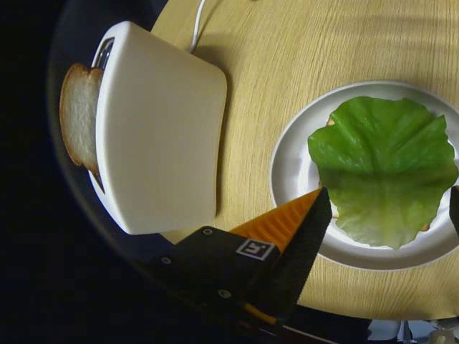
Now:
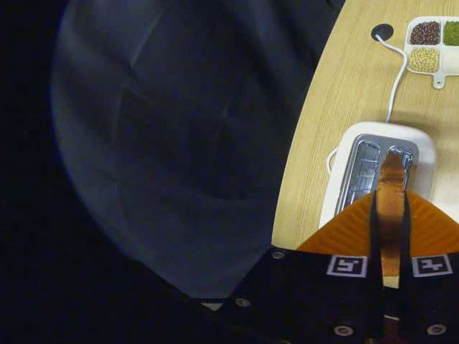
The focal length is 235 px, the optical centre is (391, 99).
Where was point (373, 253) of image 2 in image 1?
on the gripper
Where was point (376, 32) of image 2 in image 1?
out of view
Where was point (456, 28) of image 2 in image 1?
out of view
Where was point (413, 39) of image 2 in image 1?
out of view
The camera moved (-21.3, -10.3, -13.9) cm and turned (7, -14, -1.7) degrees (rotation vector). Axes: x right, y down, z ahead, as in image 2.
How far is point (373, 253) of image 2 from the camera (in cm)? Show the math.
In image 1: it moves with the camera, so can't triangulate
Depth ≈ 7.5 cm
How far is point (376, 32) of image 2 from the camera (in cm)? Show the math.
In image 1: out of view, so can't triangulate
Depth ≈ 55.6 cm
